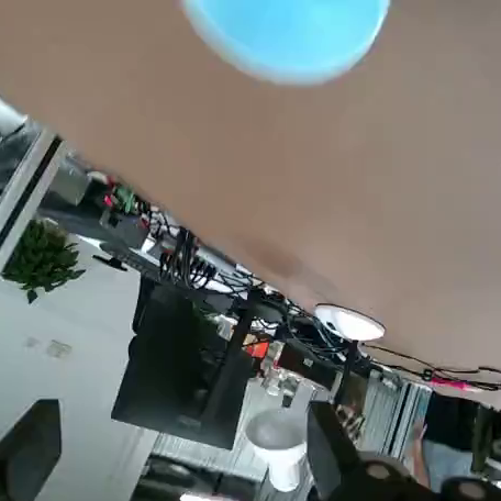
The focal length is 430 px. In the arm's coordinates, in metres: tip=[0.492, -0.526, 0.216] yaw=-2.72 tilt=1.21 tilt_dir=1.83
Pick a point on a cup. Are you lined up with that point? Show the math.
Cup: pixel (288, 32)
Where the gripper would land if lowered straight down: (357, 11)
Gap right in the picture ≈ -0.029 m
Gap up in the picture ≈ -0.016 m
Picture right, in the arm's axes = (cos(yaw), sin(yaw)) = (cos(-2.72), sin(-2.72)) = (-0.912, -0.409)
Picture up, in the arm's axes = (-sin(yaw), cos(yaw)) = (0.409, -0.912)
Move = gap right × picture right + gap up × picture up = -0.029 × (-0.912, -0.409) + (-0.016) × (0.409, -0.912) = (0.020, 0.026) m
Goal = tip + move = (0.492, -0.526) + (0.020, 0.026) = (0.512, -0.500) m
Distance to move = √(0.020² + 0.026²) = 0.033 m
Lined up (within 0.02 m)? 0.033 ≥ 0.02, so no
